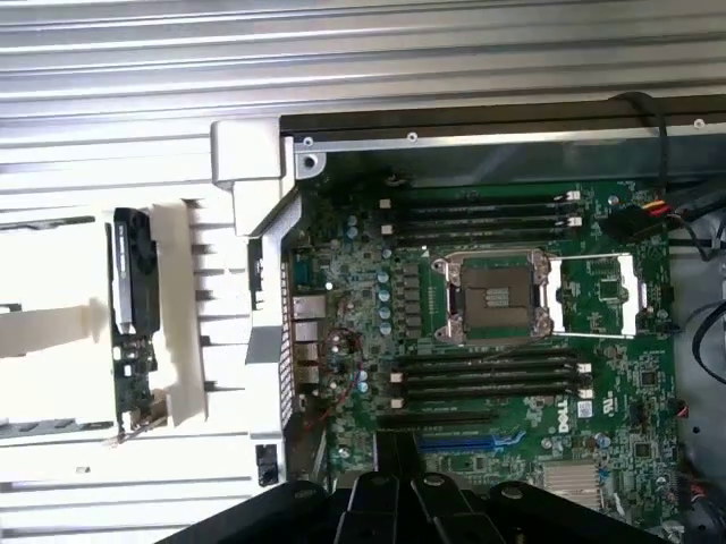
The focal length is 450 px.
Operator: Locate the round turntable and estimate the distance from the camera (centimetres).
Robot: I'd need a view that shows the round turntable, and this one doesn't.
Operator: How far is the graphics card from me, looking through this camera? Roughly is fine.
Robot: 32 cm.
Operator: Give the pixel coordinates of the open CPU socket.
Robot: [496, 298]
